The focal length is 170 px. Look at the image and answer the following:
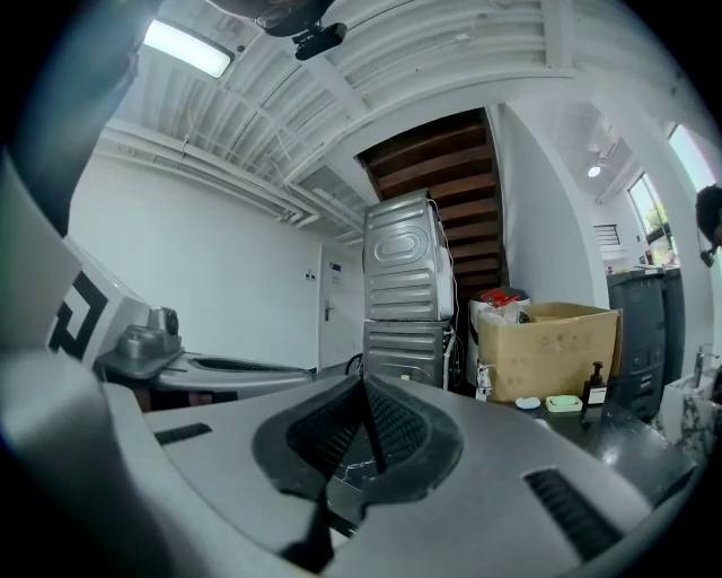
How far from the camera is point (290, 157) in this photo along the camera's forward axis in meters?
1.554

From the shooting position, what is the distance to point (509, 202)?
1338mm

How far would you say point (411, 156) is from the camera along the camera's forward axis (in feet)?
4.636

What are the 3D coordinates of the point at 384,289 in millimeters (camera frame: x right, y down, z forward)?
(136, 10, 1065)

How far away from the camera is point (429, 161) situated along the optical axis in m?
1.423

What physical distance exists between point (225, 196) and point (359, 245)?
250.1cm

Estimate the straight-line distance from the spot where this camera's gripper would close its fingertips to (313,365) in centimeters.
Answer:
274.7

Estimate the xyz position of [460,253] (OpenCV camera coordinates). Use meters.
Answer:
(1.283, -0.452, 2.023)

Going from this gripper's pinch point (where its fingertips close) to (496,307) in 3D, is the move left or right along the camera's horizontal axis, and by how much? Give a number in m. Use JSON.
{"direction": "right", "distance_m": 0.672}

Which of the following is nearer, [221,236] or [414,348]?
[414,348]

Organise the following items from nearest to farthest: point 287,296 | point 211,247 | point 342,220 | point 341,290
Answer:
point 211,247 → point 287,296 → point 342,220 → point 341,290

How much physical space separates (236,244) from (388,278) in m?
1.873

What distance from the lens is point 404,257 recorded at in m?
1.017

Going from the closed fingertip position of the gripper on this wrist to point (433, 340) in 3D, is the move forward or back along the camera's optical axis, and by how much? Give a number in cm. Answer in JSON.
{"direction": "forward", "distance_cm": 75.2}

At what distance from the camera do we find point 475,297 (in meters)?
1.396

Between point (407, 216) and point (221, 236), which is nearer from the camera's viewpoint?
point (407, 216)

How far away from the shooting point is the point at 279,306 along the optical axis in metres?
2.151

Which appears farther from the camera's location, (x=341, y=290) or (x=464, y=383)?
(x=341, y=290)

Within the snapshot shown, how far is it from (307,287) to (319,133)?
6.559 feet

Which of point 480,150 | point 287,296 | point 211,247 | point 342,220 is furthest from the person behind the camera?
point 342,220

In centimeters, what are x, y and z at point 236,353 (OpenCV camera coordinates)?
(-145.2, 75.9, 162.7)

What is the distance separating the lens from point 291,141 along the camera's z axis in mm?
1372

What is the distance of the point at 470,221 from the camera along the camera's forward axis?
172.4cm

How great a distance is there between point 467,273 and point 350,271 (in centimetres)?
212.9

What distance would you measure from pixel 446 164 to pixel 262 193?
6.690 feet

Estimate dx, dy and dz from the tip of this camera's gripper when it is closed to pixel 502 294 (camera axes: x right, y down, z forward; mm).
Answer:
(710, -23, 608)

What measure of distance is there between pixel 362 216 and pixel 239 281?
1.936m
